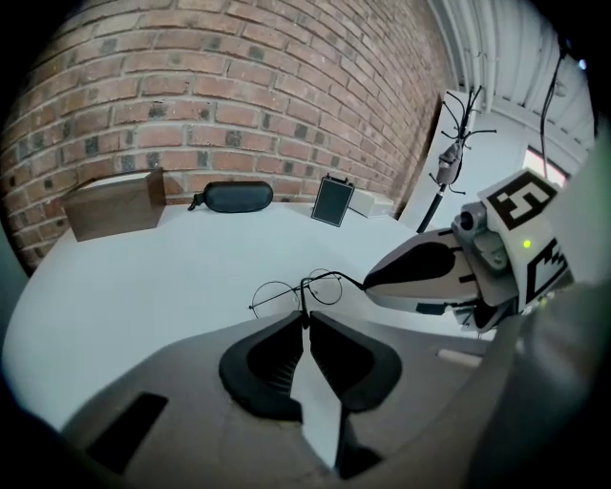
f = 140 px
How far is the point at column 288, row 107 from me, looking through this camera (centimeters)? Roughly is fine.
31 cm

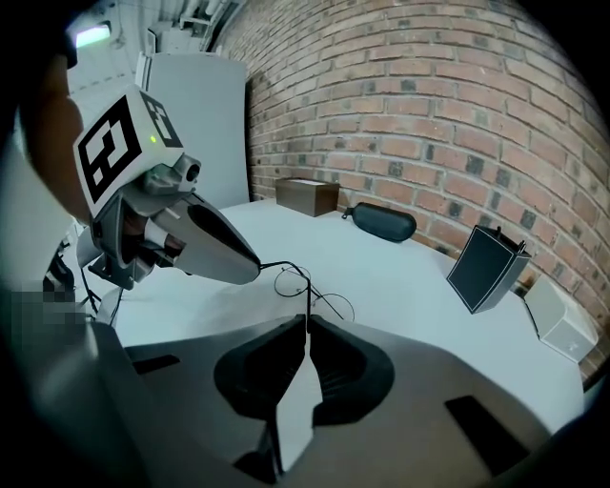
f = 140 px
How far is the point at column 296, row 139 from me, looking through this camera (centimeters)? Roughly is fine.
51 cm

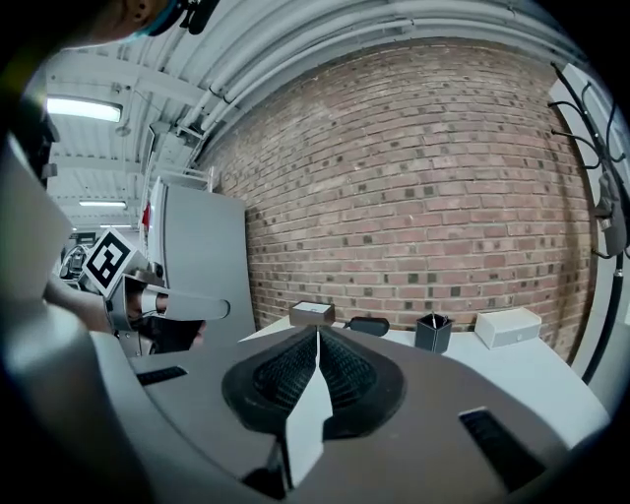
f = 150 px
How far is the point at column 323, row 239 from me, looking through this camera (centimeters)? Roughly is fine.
74 cm

